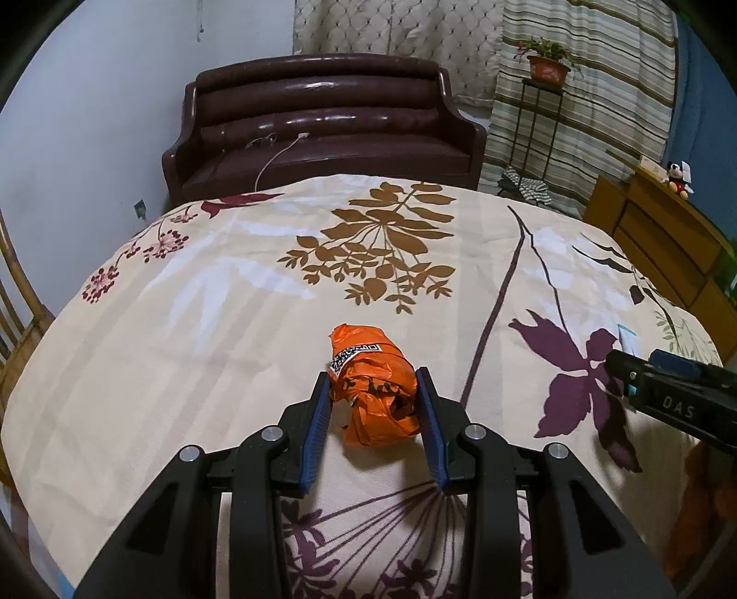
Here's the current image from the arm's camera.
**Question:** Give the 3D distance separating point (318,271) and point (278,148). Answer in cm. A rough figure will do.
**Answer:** 153 cm

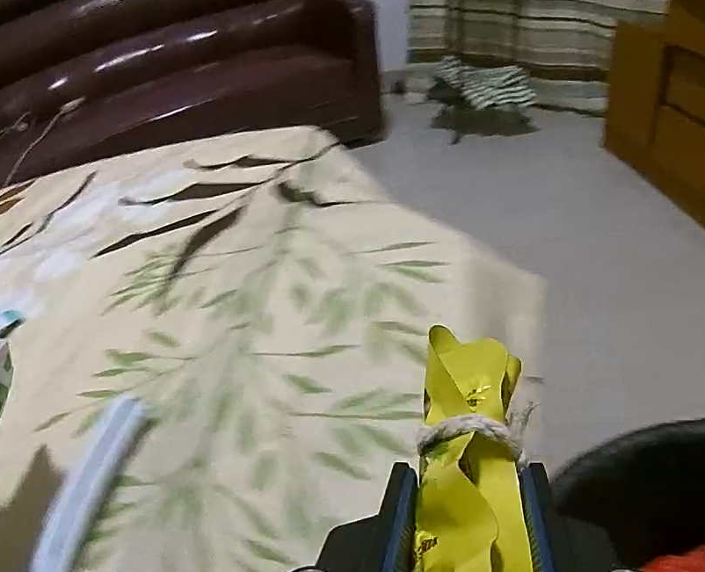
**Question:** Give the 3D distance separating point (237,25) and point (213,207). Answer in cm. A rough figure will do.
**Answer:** 187 cm

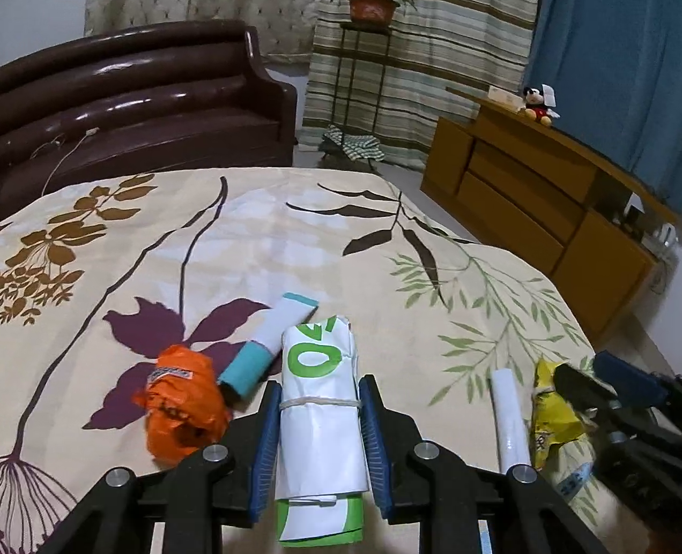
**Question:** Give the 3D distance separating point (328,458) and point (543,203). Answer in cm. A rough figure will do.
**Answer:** 144 cm

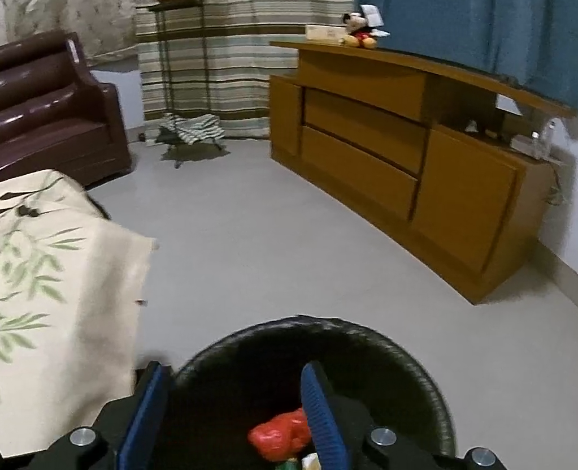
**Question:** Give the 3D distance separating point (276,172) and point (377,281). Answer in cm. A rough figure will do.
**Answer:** 91 cm

